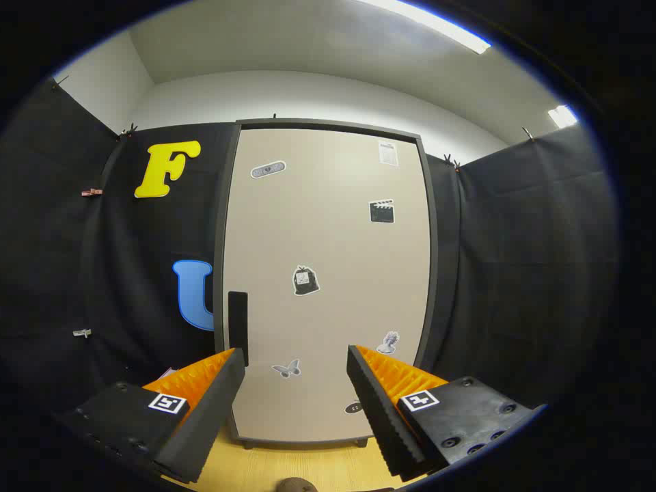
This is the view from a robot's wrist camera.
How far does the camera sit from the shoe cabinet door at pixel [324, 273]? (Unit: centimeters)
34.0
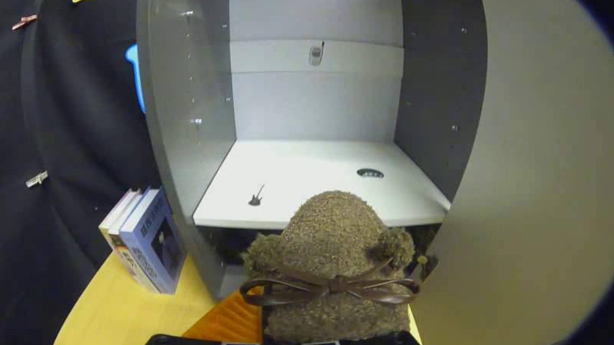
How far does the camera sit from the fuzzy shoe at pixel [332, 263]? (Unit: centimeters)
11.9
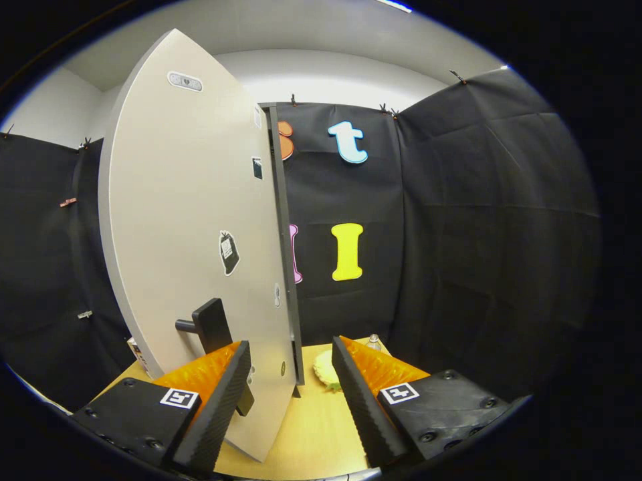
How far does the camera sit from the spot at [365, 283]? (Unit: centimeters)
104.8
